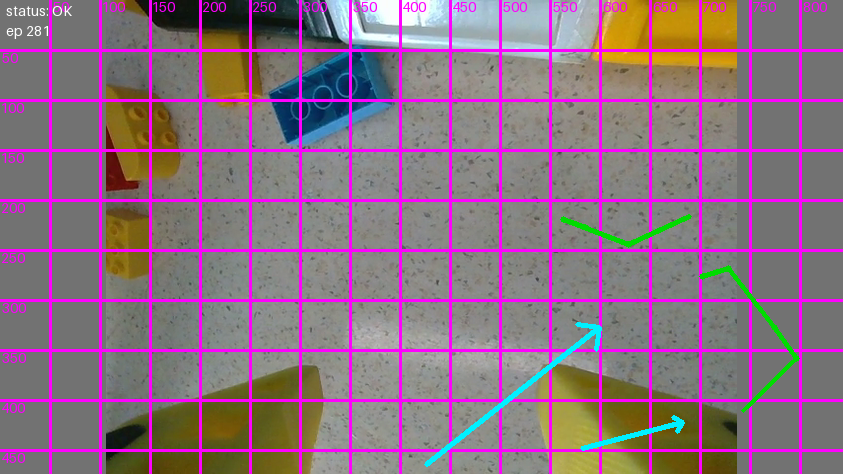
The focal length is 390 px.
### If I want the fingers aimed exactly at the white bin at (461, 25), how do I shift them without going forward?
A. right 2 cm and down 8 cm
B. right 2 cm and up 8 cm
B.

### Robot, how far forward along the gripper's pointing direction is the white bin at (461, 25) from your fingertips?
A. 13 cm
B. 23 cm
A.

